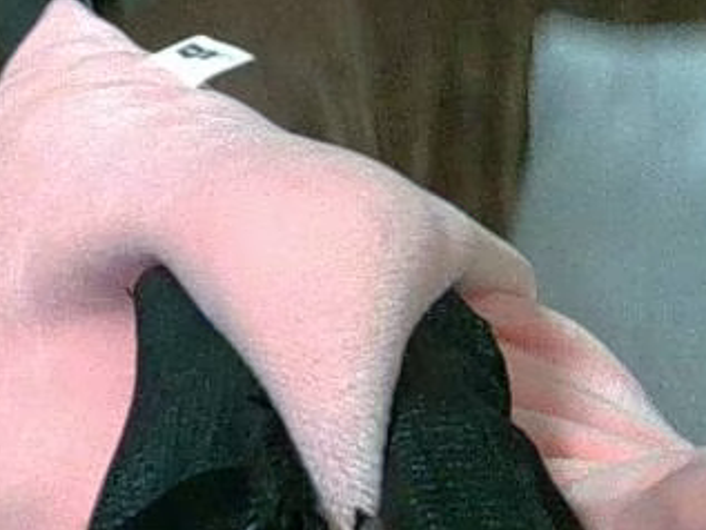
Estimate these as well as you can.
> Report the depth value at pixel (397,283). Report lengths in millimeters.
About 71 mm.
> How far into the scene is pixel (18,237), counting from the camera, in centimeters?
About 12 cm.
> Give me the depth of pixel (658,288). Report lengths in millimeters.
About 398 mm.
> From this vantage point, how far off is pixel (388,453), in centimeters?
About 6 cm.
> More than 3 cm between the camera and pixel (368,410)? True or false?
True.
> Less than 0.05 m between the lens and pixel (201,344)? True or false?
False.
